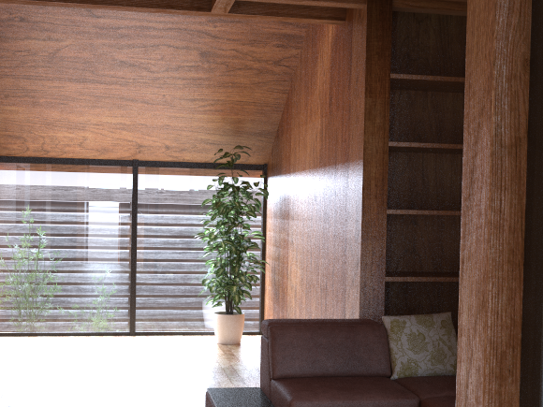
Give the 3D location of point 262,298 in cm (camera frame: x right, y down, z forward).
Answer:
(-8, 87, 754)

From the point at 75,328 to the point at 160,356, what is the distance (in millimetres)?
1295

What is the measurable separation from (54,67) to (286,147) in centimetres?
189

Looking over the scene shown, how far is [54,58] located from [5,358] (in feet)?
7.37

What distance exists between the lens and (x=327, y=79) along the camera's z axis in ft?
17.9

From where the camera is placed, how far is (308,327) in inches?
166

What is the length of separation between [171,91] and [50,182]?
149cm

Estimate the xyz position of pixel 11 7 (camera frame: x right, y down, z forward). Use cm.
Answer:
(-176, -133, 568)

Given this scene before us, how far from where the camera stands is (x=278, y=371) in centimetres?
409

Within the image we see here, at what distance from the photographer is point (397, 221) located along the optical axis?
5.09m

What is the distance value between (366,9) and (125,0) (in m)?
1.38

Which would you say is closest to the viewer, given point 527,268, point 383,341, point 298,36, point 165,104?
point 527,268

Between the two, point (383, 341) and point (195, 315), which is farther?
point (195, 315)

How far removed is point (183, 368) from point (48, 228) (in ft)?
6.91

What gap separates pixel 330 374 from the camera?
4.14 metres

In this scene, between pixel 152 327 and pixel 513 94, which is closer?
pixel 513 94

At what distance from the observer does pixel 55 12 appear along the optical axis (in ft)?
18.9

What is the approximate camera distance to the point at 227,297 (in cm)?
705

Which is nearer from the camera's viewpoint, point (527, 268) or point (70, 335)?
point (527, 268)

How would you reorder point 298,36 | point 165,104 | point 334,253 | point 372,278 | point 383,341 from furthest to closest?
point 165,104, point 298,36, point 334,253, point 372,278, point 383,341

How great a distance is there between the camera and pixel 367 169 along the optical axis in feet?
15.1

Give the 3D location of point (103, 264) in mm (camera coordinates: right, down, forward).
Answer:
(-1483, 538, 7312)

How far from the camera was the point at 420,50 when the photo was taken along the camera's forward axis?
16.8ft
